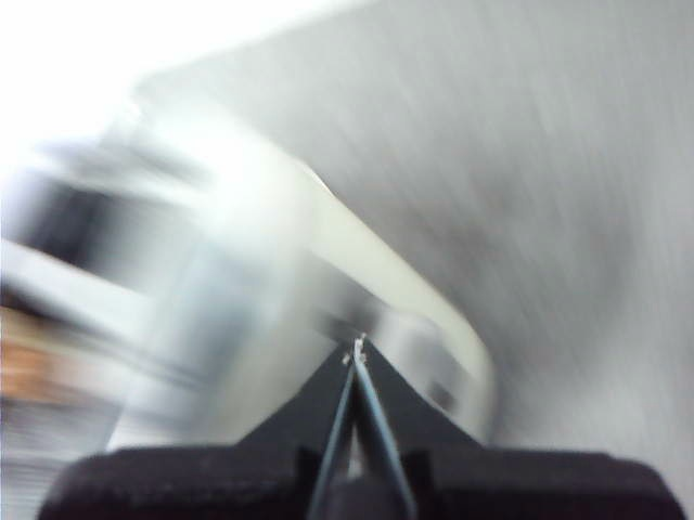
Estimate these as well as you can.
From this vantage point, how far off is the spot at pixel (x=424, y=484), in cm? 6
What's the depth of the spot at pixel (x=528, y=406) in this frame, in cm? 25
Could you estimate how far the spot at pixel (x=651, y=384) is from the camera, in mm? 224
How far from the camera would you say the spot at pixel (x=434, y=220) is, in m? 0.34
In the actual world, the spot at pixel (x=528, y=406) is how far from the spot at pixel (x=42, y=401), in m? 0.21
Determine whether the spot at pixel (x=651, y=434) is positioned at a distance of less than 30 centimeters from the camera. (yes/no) yes
